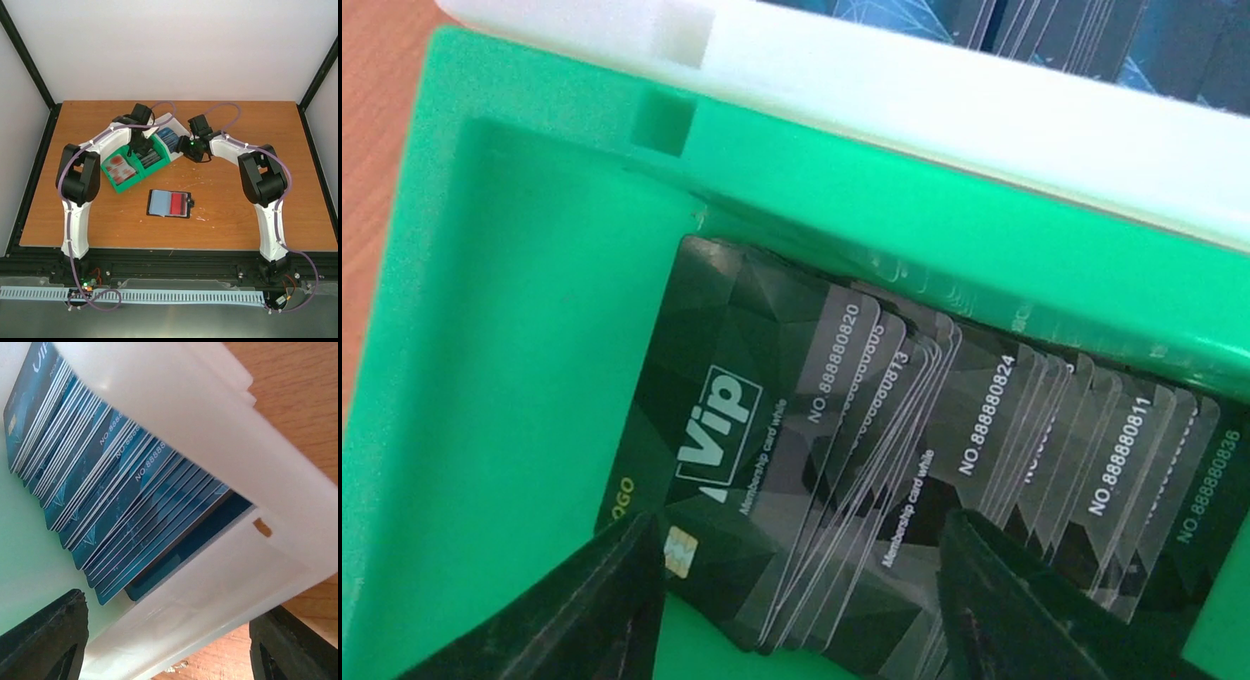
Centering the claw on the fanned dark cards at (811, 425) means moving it 0.3cm right and 0.0cm up.
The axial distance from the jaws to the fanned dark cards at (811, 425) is 3.6cm.
